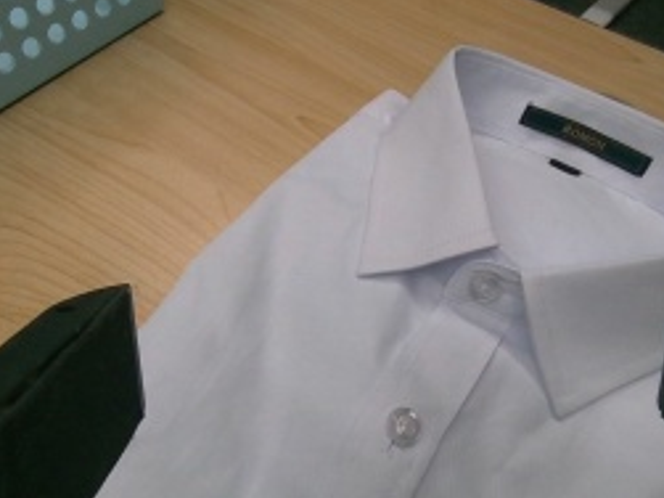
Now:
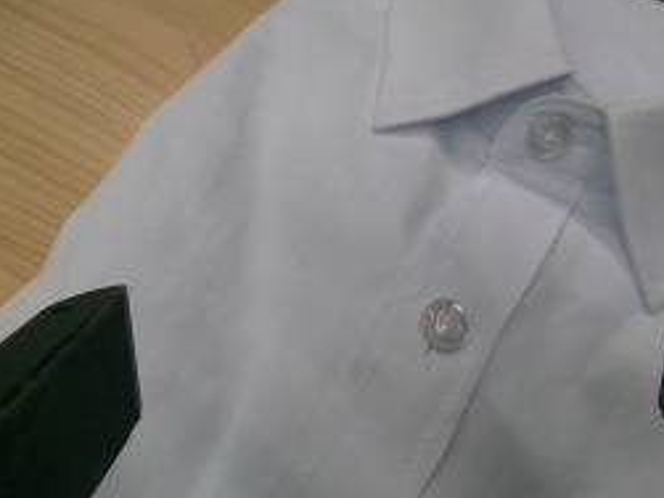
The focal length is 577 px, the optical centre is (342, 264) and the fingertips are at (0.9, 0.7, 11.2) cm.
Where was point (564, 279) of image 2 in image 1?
[494, 393]
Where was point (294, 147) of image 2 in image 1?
[299, 286]
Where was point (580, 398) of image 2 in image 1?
[504, 482]
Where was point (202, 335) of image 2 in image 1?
[227, 428]
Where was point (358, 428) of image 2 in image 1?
out of view
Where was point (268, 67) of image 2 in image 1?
[281, 223]
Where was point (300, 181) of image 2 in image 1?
[302, 313]
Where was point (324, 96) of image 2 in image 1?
[322, 247]
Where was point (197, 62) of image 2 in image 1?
[225, 209]
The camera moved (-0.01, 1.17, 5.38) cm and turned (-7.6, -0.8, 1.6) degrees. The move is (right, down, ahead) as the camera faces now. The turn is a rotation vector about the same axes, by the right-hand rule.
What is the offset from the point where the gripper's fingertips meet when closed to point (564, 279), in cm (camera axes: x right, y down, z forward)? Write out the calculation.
Same point in image 1: (494, 393)
Lens distortion: small
Corrected for the turn = (494, 393) rotated by (7.6, 0.8, -1.6) degrees = (502, 311)
Disparity in x = 502 - 564 = -62 px
Pixels from centre = 502 - 342 = 160 px
Depth = (focal length * move right - pixels from centre * move ahead) / disparity = (577 * (-0.01) - 160 * 5.38) / (-62) = (-5.77 - 860.8) / (-62) = -866.57 / (-62) = 14.0 cm
Right of the camera = (x - centre x) * depth / focal length = (564 - 342) * 14.0 / 577 = 5.4 cm
Down from the camera = (y - centre y) * depth / focal length = (279 - 264) * 14.0 / 577 = 0.4 cm
From the fingertips = (right, down, depth) - fingertips = (5.4, 0.4, 14.0) - (0.9, 0.7, 11.2) = (4.5, -0.3, 2.8) cm
Between the fingers? no
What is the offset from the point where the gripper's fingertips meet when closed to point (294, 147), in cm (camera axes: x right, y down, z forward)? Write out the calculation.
Same point in image 1: (299, 286)
Lens distortion: small
Corrected for the turn = (299, 286) rotated by (7.6, 0.8, -1.6) degrees = (307, 210)
Disparity in y = 210 - 147 = 63 px
Pixels from centre = 210 - 264 = -54 px
Depth = (focal length * move down - pixels from centre * move ahead) / disparity = (577 * 1.17 - (-54) * 5.38) / 63 = (675.09 - (-290.52)) / 63 = 965.61 / 63 = 15.3 cm
Right of the camera = (x - centre x) * depth / focal length = (294 - 342) * 15.3 / 577 = -1.3 cm
Down from the camera = (y - centre y) * depth / focal length = (147 - 264) * 15.3 / 577 = -3.1 cm
From the fingertips = (right, down, depth) - fingertips = (-1.3, -3.1, 15.3) - (0.9, 0.7, 11.2) = (-2.2, -3.8, 4.1) cm
Between the fingers? no
